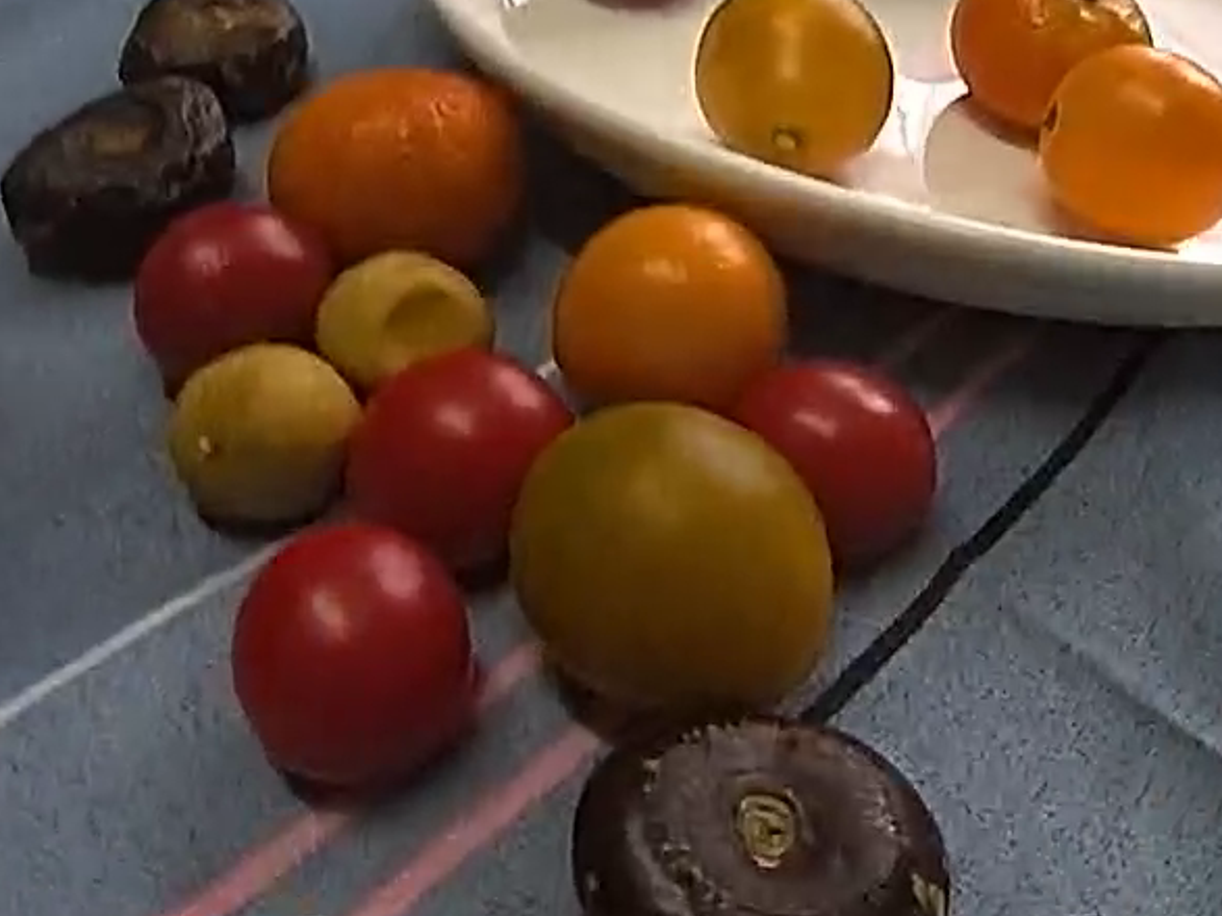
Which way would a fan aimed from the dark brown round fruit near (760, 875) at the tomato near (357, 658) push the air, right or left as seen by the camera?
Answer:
Left
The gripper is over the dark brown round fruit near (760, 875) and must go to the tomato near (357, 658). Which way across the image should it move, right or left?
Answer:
Left
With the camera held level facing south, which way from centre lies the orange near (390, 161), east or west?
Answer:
East
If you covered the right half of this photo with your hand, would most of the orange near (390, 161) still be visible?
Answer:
Yes
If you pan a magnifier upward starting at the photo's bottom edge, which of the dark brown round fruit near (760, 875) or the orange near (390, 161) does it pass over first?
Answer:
The dark brown round fruit
